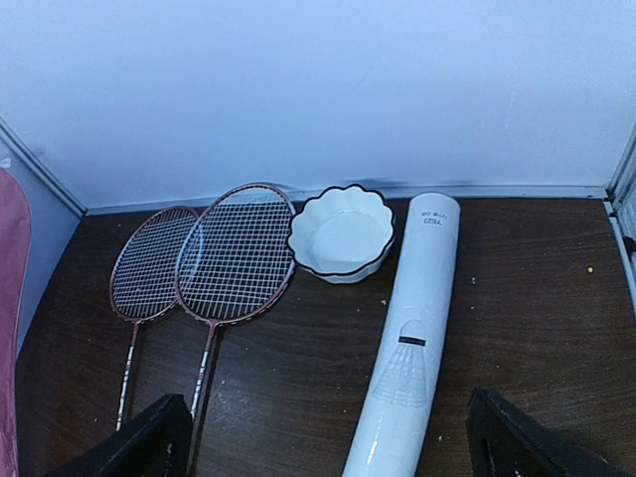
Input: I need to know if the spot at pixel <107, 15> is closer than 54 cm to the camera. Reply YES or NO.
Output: YES
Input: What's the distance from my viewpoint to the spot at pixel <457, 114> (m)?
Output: 0.382 m
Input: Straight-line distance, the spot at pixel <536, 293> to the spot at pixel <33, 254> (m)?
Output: 1.015 m
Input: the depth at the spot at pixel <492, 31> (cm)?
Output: 28.3 cm
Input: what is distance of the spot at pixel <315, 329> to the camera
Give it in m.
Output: 0.400 m
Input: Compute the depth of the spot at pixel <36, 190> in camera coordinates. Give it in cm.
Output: 63.2 cm
